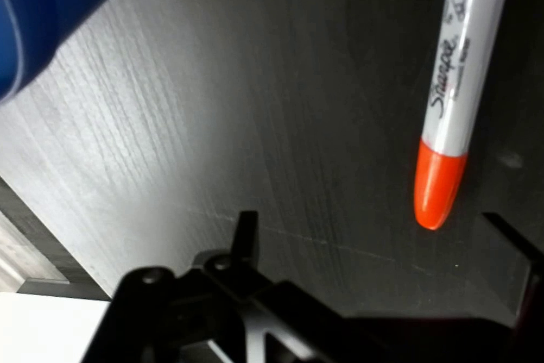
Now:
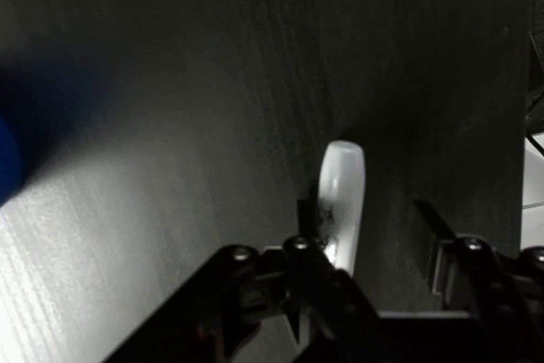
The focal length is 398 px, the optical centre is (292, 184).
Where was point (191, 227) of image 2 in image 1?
[318, 21]
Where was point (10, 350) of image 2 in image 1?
[140, 136]
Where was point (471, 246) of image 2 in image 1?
on the gripper
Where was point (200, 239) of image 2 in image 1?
[325, 36]
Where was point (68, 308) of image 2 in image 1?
[189, 101]
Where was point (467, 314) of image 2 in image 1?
on the gripper
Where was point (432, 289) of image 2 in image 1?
on the gripper
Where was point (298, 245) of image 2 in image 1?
on the gripper
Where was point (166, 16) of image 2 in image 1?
out of view
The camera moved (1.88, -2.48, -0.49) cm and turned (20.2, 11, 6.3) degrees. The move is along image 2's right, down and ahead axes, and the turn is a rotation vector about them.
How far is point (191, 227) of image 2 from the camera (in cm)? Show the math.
Same point in image 1: (318, 21)
Lens distortion: small
Corrected for the turn = (318, 21) rotated by (-20.2, -11, -6.3) degrees = (232, 171)
Parallax in y = 171 - 227 = -56 px
Pixels from centre = 171 - 184 = -13 px
Depth = (focal length × move down - pixels from centre × move ahead) / parallax = (398 × (-2.48) - (-13) × (-0.49)) / (-56) = (-987.04 - 6.37) / (-56) = -993.41 / (-56) = 17.7 cm
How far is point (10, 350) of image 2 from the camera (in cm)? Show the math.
Same point in image 1: (140, 136)
Lens distortion: small
Corrected for the turn = (140, 136) rotated by (-20.2, -11, -6.3) degrees = (41, 305)
Parallax in y = 305 - 350 = -45 px
Pixels from centre = 305 - 184 = 121 px
Depth = (focal length × move down - pixels from centre × move ahead) / parallax = (398 × (-2.48) - 121 × (-0.49)) / (-45) = (-987.04 - (-59.29)) / (-45) = -927.75 / (-45) = 20.6 cm
